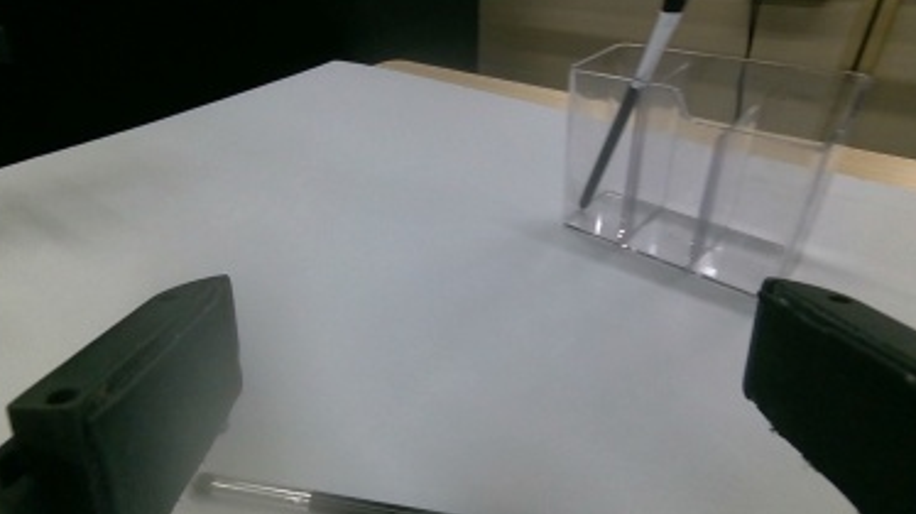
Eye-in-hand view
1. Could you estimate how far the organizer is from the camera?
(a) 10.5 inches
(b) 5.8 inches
a
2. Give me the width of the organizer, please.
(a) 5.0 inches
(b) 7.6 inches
a
